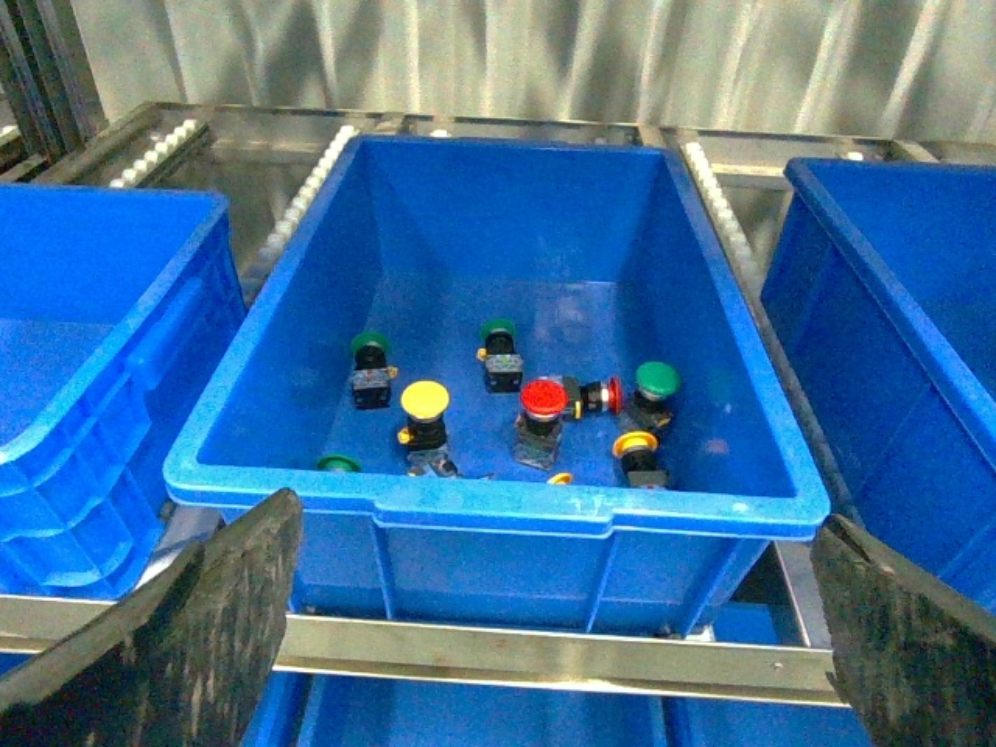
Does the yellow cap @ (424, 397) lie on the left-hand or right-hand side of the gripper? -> left
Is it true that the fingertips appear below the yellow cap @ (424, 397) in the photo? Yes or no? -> yes
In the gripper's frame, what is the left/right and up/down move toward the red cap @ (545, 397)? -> 3.2 centimeters right / 20.2 centimeters down
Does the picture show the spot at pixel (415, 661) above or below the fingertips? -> below
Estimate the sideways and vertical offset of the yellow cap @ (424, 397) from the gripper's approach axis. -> 7.0 centimeters left / 20.3 centimeters down
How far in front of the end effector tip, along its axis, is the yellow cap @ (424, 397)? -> 36.9 centimeters
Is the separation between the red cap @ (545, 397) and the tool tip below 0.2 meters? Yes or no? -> no
